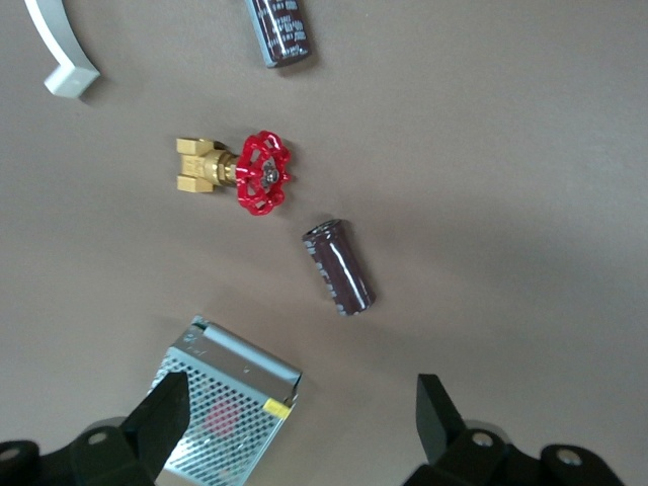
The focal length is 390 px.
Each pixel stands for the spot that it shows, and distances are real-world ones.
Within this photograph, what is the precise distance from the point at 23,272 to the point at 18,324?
5.1cm

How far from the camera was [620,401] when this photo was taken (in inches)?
11.51

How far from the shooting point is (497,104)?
243 millimetres

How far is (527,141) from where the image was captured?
0.247 meters

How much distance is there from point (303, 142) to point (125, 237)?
15.6 centimetres

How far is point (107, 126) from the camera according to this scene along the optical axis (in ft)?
0.900

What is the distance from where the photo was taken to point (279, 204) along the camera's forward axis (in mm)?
261

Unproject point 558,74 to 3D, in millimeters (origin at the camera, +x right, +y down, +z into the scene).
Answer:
(139, -104, 234)

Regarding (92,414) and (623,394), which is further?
(92,414)

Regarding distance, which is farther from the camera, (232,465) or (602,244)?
(232,465)

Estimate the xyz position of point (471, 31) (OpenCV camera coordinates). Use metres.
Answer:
(0.086, -0.129, 0.232)

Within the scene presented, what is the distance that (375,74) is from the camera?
0.245 meters

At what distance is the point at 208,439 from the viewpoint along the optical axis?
30.8 cm

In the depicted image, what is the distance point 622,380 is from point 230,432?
296mm

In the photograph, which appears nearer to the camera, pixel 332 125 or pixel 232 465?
pixel 332 125

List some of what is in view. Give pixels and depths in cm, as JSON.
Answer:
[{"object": "dark brown electrolytic capacitor", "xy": [338, 265], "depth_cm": 26.4}, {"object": "perforated metal box", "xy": [218, 396], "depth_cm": 28.9}, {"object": "red-handled brass valve", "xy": [248, 174], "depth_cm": 22.5}]

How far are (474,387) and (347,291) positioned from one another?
0.132 metres

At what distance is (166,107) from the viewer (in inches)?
10.47
